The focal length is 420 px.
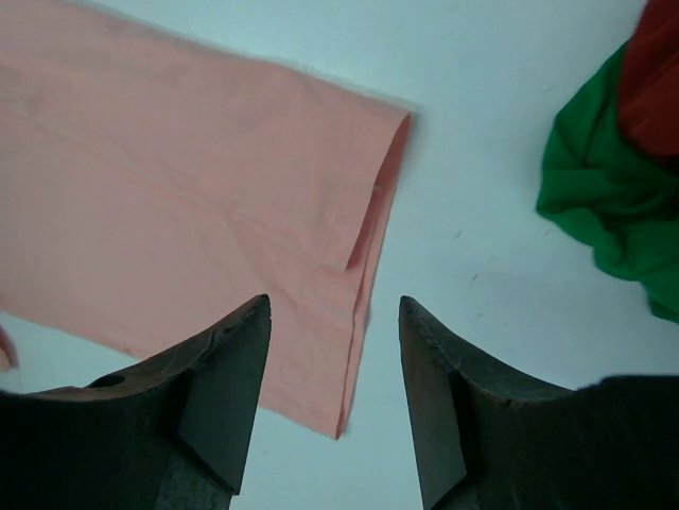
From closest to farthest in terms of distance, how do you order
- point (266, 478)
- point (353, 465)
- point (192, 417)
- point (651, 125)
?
point (192, 417) < point (651, 125) < point (353, 465) < point (266, 478)

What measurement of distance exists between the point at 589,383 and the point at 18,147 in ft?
1.793

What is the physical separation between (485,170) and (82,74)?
1.140ft

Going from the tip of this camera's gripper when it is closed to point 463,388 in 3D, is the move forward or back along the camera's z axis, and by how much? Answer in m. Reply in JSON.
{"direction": "back", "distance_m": 0.079}

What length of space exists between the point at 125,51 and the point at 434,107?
0.851ft

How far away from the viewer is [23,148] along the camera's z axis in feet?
1.300

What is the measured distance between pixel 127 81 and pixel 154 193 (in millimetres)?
96

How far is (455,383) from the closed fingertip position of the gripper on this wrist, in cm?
7.9

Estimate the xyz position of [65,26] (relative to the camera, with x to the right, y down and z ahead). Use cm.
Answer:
(-24.1, -19.3, 35.1)

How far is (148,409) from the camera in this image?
0.061 metres

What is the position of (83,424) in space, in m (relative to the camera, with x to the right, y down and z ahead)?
(-0.030, 0.020, 0.047)

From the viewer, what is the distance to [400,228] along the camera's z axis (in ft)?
1.063

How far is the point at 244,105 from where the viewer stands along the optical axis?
329mm

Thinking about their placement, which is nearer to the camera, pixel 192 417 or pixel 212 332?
pixel 192 417

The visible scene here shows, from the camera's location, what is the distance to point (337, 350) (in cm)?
36.1

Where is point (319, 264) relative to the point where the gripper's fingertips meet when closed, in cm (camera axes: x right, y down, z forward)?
(-1.7, -1.0, 18.1)

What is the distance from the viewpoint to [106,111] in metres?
0.361

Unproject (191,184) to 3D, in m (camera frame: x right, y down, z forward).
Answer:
(-0.135, -0.059, 0.359)

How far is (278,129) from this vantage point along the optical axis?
12.86 inches

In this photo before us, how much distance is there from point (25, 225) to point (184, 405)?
1.511 ft

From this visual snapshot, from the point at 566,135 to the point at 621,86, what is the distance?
3.9cm

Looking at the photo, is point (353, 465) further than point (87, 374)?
No

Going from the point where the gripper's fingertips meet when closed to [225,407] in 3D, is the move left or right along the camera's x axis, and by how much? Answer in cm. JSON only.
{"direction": "left", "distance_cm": 2.3}

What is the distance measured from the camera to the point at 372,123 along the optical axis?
0.301 meters

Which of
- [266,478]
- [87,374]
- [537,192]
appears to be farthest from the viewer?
[87,374]

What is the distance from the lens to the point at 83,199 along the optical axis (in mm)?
393

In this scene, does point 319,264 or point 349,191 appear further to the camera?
point 319,264
